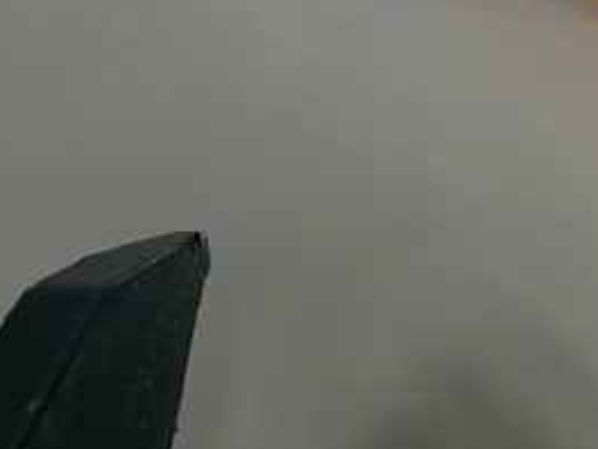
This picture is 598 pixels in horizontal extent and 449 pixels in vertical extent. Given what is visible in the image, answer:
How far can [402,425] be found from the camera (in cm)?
12.0

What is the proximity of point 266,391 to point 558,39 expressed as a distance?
0.127 meters

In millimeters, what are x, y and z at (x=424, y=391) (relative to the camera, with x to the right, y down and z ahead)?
(18, 23, 125)

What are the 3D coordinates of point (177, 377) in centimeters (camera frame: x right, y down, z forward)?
(-1.3, 1.7, 10.0)

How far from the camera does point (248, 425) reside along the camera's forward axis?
0.122 metres

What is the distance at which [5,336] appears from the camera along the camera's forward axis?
74 millimetres

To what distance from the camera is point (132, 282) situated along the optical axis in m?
0.085

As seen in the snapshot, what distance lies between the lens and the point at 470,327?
13.3cm

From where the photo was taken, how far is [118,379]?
0.265ft

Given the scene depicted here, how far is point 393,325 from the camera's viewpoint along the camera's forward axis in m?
0.135

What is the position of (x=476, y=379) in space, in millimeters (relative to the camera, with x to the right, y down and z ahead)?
(25, 22, 125)

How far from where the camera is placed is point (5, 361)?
72 mm

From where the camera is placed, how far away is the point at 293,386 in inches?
5.00
